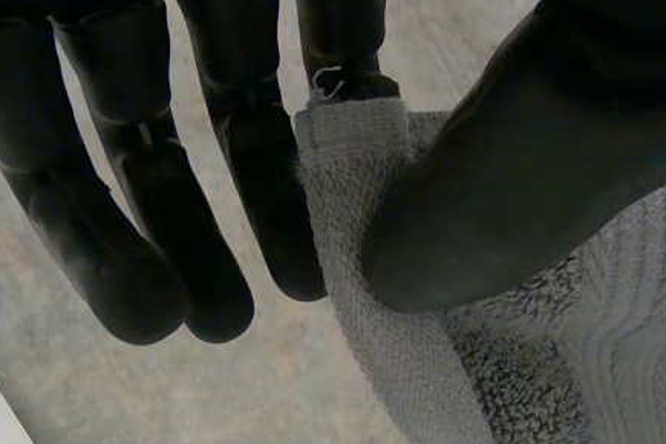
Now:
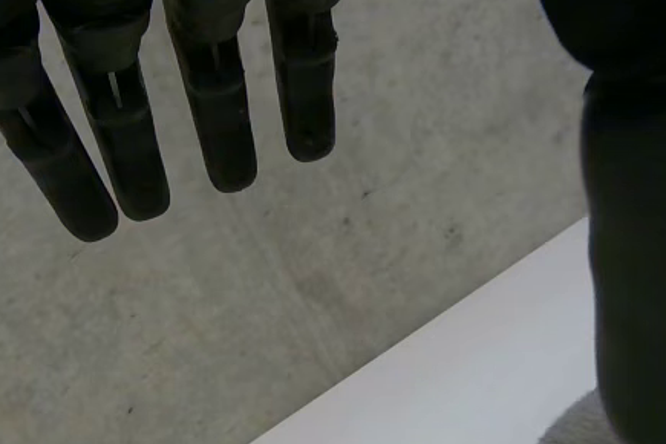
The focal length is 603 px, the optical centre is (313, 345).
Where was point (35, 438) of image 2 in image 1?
[306, 373]
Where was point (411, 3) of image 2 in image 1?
out of view
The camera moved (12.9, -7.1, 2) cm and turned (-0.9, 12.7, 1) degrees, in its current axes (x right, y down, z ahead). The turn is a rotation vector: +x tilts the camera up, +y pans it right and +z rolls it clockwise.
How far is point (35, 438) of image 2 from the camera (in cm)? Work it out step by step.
Match in image 1: (306, 373)
Lens distortion: small
Without the rotation = (306, 373) rotated by (0.9, -12.7, -1) degrees = (170, 365)
Shift in x = 170 - 35 = 135 px
Pixels from centre = 170 - 313 = -143 px
Depth = (focal length * move right - pixels from centre * move ahead) / shift = (603 * 12.9 - (-143) * 2) / 135 = (7778.7 - (-286)) / 135 = 8064.7 / 135 = 59.7 cm
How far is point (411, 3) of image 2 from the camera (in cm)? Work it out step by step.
Match in image 1: out of view, so can't triangulate
Estimated depth: about 68.8 cm
